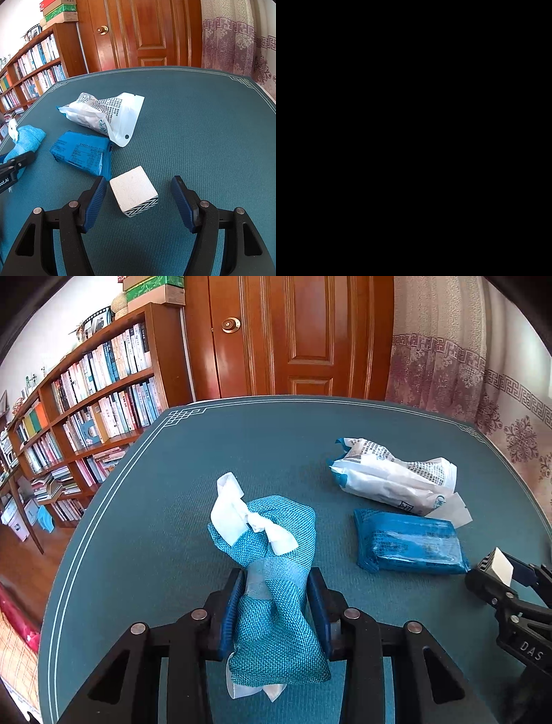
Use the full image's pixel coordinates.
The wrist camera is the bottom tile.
Input: Distance of point column 438, row 541 relative to the teal woven pouch near column 276, row 572?
Output: approximately 127 mm
Input: Distance of point column 137, row 568 relative to point column 97, row 509?
Output: approximately 127 mm
Input: Distance of point column 130, row 532 relative to point column 330, row 544?
Output: approximately 184 mm
Input: Distance of point column 267, row 433 relative to point column 126, row 371?
Output: approximately 797 mm
Input: Checking: how far is point column 438, row 541 from my camera right now?
Output: approximately 128 mm
Input: What is the range offset of point column 267, row 433 behind the teal woven pouch near column 276, row 572?
Output: approximately 174 mm
Input: How much farther from the viewer is point column 97, row 509 than point column 330, row 544?
Output: approximately 35 mm
